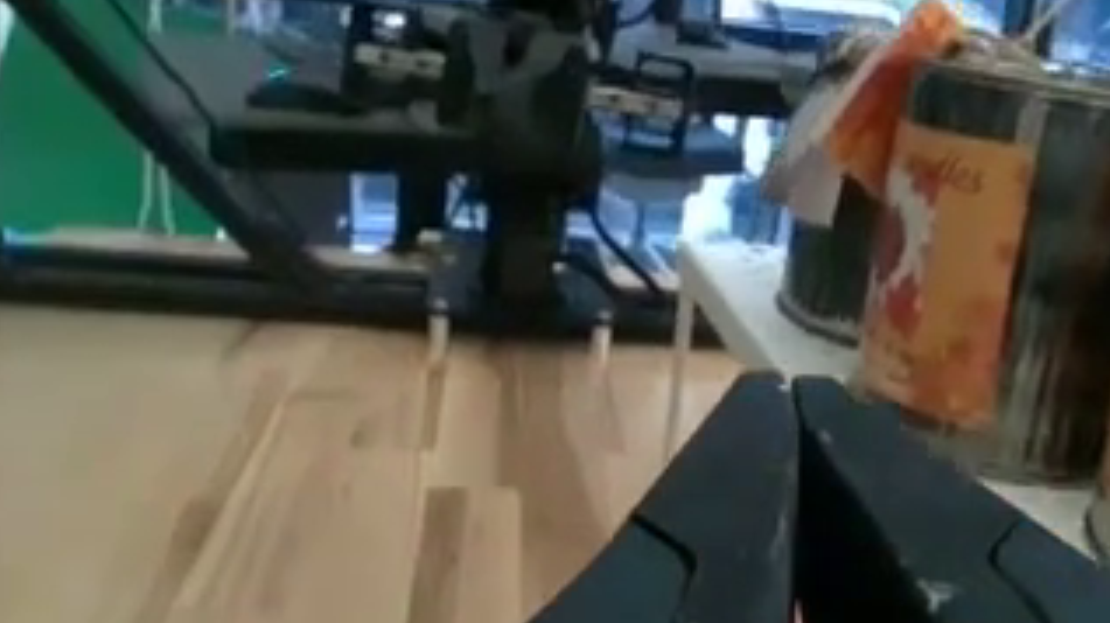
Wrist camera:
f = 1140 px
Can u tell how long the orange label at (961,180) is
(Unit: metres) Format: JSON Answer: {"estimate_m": 0.067}
